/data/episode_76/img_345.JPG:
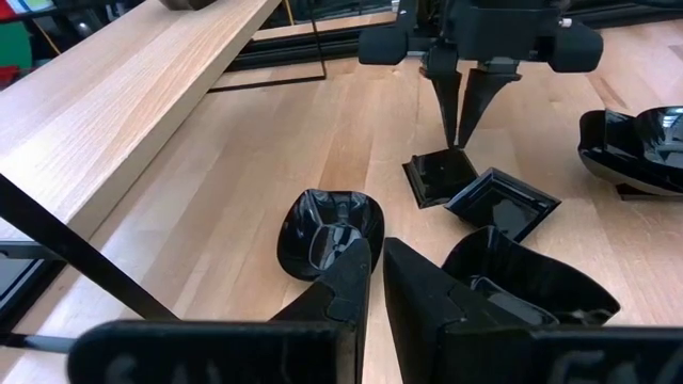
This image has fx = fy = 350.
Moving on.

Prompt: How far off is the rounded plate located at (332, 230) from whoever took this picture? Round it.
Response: Looks like 27 cm.

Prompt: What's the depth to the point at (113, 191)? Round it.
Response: Roughly 16 cm.

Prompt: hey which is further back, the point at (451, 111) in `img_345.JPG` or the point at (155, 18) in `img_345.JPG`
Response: The point at (155, 18) in `img_345.JPG` is more distant.

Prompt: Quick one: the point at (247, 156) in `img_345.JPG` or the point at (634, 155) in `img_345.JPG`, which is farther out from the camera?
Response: My answer is the point at (247, 156) in `img_345.JPG`.

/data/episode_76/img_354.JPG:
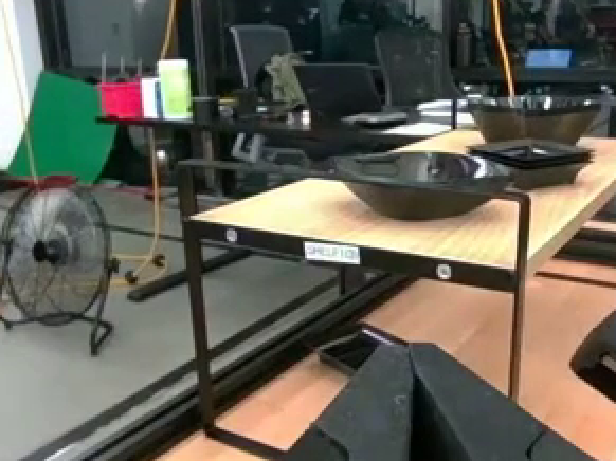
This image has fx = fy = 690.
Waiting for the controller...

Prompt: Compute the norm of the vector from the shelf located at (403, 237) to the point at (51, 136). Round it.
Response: Best guess: 510 cm.

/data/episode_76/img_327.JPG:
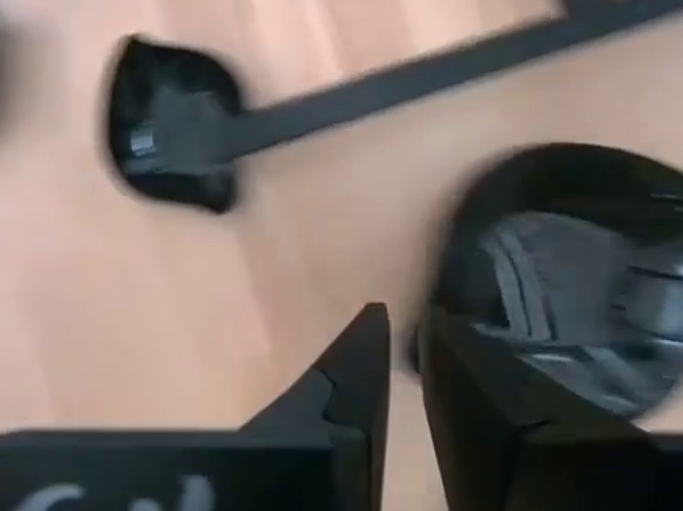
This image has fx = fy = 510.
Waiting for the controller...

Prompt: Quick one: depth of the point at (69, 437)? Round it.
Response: 4 cm.

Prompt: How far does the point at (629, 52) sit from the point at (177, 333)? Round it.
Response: Approximately 28 cm.

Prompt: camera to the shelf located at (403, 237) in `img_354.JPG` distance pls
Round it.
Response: Approximately 35 cm.

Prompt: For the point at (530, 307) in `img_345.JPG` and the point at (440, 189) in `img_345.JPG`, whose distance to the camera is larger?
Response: The point at (440, 189) in `img_345.JPG`.

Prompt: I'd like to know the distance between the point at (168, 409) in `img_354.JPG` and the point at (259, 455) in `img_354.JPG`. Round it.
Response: Around 7 cm.

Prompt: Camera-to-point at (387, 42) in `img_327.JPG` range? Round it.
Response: Its depth is about 32 cm.

